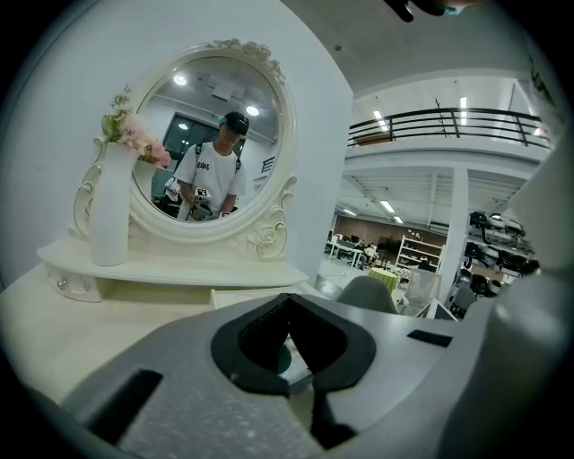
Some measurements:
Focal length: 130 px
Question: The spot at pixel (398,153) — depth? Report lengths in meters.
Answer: 1.747 m

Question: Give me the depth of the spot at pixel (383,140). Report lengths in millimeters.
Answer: 2165 mm

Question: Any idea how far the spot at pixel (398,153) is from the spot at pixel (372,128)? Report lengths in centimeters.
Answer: 108.4 cm

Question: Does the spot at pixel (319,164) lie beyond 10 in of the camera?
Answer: yep

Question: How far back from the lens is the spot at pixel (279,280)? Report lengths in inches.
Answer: 14.3 in

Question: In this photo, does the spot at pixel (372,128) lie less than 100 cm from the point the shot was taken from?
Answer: nope

